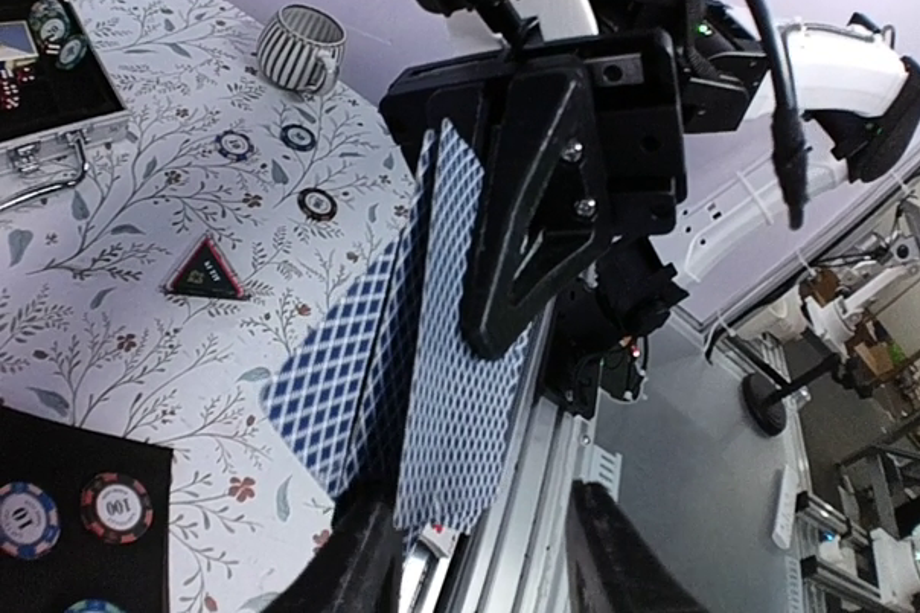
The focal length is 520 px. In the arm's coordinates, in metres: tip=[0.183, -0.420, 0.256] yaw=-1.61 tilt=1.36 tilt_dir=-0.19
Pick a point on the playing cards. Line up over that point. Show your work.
Playing cards: at (440, 386)
Spot straight below the gripper: (449, 520)
Offset right in the picture: about -0.013 m
Offset up in the picture: about 0.024 m
Picture right, in the arm's axes = (cos(yaw), sin(yaw)) = (cos(-1.61), sin(-1.61)) = (-0.039, -0.999)
Picture up, in the arm's axes = (-sin(yaw), cos(yaw)) = (0.999, -0.039)
Move = offset right * picture right + offset up * picture up = -0.013 * (-0.039, -0.999) + 0.024 * (0.999, -0.039) = (0.024, 0.012) m
Target = tip + move = (0.183, -0.420) + (0.024, 0.012) = (0.207, -0.408) m
Length of the move = sqrt(0.024^2 + 0.012^2) = 0.027 m
Already lined up (within 0.02 m)? 0.027 >= 0.02, so no
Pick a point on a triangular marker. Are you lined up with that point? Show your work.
Triangular marker: at (206, 275)
Spot straight below the gripper: (449, 520)
Offset right in the picture: about -0.090 m
Offset up in the picture: about 0.213 m
Picture right, in the arm's axes = (cos(yaw), sin(yaw)) = (cos(-1.61), sin(-1.61)) = (-0.039, -0.999)
Picture up, in the arm's axes = (-sin(yaw), cos(yaw)) = (0.999, -0.039)
Move = offset right * picture right + offset up * picture up = -0.090 * (-0.039, -0.999) + 0.213 * (0.999, -0.039) = (0.216, 0.082) m
Target = tip + move = (0.183, -0.420) + (0.216, 0.082) = (0.399, -0.338) m
Length of the move = sqrt(0.216^2 + 0.082^2) = 0.231 m
Lined up (within 0.02 m)? 0.231 >= 0.02, so no
